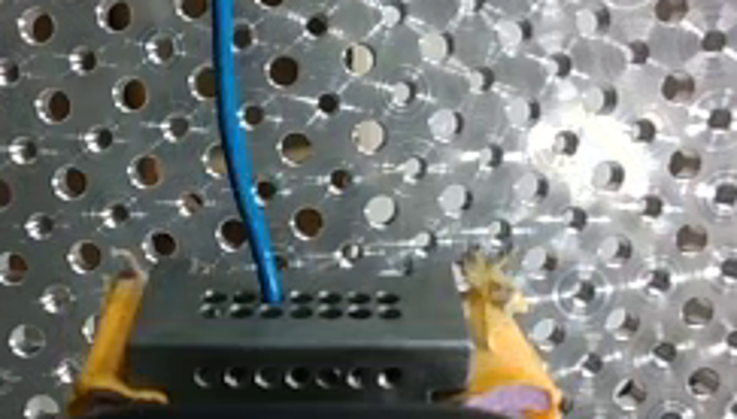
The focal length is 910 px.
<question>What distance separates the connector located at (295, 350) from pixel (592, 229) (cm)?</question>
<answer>16.2 cm</answer>
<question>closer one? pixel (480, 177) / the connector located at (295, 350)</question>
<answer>the connector located at (295, 350)</answer>
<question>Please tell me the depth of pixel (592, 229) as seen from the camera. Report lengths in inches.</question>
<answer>10.0 in</answer>
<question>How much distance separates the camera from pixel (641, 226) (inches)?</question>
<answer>10.0 in</answer>
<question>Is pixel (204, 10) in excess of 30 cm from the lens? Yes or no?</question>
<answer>no</answer>
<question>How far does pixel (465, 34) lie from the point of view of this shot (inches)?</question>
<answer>9.6 in</answer>
